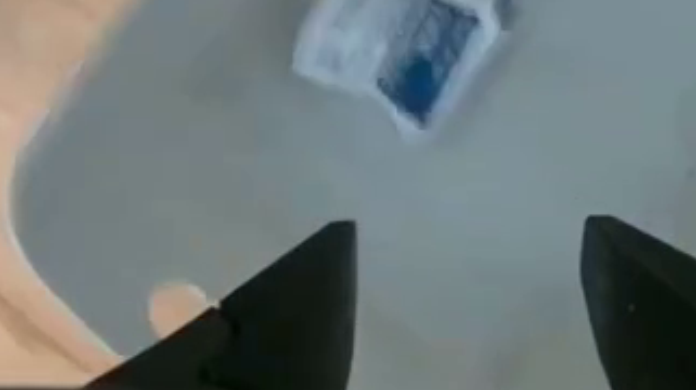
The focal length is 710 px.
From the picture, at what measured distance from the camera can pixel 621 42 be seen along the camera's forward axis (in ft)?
0.578

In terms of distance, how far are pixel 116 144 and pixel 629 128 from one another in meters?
0.137

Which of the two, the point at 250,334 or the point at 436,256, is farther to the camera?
the point at 436,256

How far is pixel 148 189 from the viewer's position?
0.199 meters

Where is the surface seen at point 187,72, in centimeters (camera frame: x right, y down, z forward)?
(-4.8, -3.7, 21.3)

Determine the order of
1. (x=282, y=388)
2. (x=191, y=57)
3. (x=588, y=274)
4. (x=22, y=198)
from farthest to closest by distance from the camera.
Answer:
(x=191, y=57) → (x=22, y=198) → (x=588, y=274) → (x=282, y=388)

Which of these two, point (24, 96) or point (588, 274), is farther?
point (24, 96)

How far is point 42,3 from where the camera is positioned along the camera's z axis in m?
0.225

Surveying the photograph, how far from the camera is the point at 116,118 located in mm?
176

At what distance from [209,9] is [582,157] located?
115 mm

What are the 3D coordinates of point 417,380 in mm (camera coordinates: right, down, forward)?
(23, 60, 236)

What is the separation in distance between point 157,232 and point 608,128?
12.5cm

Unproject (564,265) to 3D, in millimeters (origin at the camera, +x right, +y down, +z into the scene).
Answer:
(64, 20, 204)

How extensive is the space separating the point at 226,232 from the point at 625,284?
5.91 inches

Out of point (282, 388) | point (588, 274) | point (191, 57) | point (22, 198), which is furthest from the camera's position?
point (191, 57)

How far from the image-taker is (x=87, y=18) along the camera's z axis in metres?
0.222

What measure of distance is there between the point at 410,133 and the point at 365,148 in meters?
0.016

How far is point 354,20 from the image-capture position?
0.186 metres

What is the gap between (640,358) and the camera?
0.084 meters

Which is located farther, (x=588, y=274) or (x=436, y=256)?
(x=436, y=256)

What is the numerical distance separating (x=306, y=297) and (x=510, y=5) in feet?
0.424

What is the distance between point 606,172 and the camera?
0.190 m

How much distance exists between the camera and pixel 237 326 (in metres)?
0.071
